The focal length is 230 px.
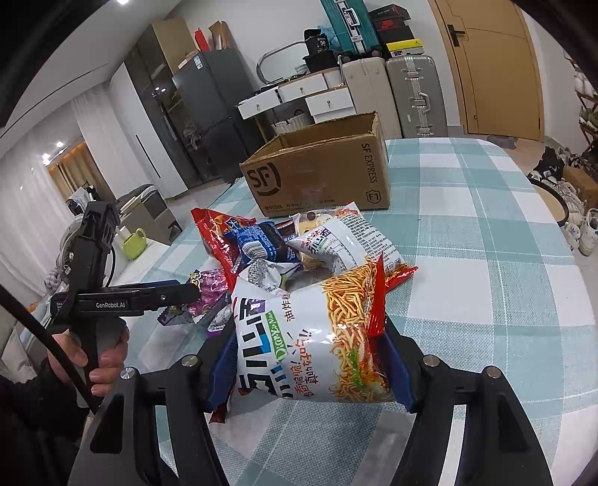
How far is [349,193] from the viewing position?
13.36 inches

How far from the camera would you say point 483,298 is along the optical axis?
16.3 centimetres

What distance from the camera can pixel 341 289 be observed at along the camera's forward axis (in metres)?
0.100

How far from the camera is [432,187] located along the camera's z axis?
1.092 ft

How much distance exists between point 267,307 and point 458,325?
0.530ft

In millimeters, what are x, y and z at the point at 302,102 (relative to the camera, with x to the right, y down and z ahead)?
(-73, -1693, 2104)

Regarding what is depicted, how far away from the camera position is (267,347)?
0.089 metres

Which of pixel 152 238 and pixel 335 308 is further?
pixel 152 238

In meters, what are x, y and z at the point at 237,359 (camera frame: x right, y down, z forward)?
(-0.031, 0.045, 0.090)

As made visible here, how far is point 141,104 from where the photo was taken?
81.99 inches

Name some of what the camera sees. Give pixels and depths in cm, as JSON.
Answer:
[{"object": "white noodle snack bag", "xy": [317, 337], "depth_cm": 8.6}, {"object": "open cardboard box", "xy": [321, 176], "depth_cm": 32.9}, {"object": "table", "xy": [486, 262], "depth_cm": 18.8}]

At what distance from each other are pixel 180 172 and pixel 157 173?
595mm

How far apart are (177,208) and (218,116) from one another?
163.3 cm

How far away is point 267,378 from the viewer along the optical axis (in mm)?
86

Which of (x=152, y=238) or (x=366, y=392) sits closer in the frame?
(x=366, y=392)

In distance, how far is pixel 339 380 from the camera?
0.081 meters

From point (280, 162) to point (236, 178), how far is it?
263.4 cm
